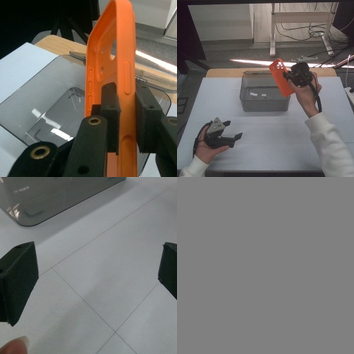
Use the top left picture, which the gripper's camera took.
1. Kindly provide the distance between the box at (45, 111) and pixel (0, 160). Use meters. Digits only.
0.117
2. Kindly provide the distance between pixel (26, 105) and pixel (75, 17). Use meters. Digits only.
1.352
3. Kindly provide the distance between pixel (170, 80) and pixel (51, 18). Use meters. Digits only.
1.299
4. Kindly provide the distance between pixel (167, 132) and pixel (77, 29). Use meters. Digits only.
1.465
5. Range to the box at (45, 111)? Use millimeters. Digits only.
363
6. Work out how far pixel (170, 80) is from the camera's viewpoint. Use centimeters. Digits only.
38.9
